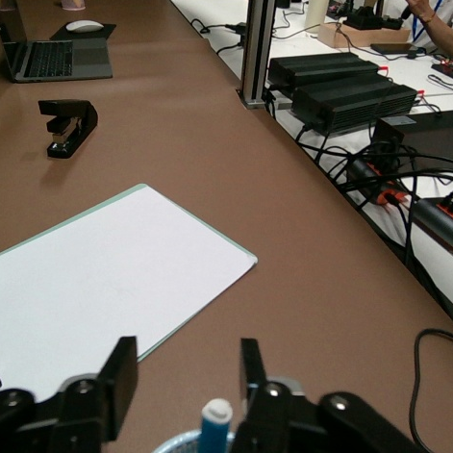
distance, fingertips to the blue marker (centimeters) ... 4.9
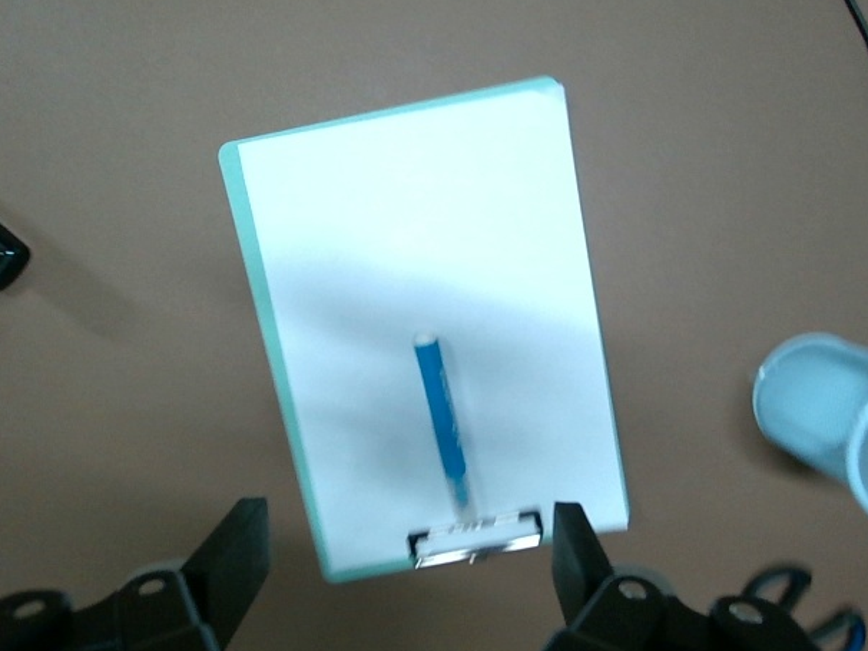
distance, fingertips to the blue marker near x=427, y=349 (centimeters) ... 20.5
